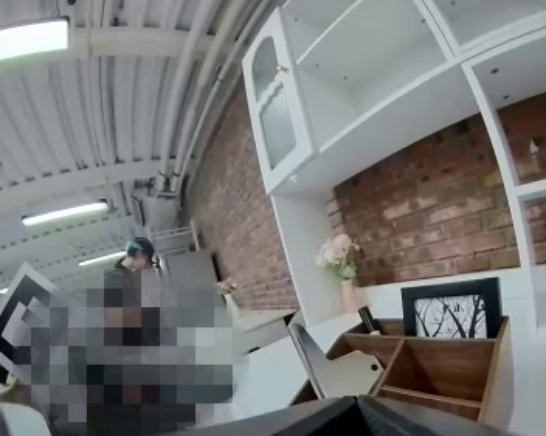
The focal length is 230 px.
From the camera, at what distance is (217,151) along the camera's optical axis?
95.05 inches

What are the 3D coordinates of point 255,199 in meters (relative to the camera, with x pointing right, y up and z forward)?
(-0.127, 0.132, 1.768)

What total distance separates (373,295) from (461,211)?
0.439m

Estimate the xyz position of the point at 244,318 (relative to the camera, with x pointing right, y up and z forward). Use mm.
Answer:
(-239, -715, 1660)

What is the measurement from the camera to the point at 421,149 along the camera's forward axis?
2.207 ft

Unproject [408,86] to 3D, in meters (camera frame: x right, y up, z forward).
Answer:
(0.243, 0.280, 0.408)

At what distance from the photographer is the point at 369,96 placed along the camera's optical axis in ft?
2.531

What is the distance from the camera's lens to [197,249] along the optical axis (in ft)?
11.478

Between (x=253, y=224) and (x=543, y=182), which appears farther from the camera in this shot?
(x=253, y=224)

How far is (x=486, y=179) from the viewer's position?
19.23 inches

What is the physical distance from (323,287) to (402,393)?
73.9cm

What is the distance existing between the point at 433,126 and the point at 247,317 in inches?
64.84

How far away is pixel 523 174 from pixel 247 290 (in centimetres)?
211.4

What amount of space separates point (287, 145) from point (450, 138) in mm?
506

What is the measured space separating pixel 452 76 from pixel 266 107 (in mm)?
652

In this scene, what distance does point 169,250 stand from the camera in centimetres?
359.6

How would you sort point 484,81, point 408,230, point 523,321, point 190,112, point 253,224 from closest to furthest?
point 523,321 → point 484,81 → point 408,230 → point 253,224 → point 190,112

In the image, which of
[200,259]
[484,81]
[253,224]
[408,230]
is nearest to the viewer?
[484,81]

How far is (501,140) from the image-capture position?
282mm

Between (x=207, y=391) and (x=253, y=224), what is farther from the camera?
(x=253, y=224)

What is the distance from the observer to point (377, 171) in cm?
83.4

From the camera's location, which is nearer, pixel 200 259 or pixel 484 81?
pixel 484 81

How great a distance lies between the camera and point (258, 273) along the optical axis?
6.139 feet
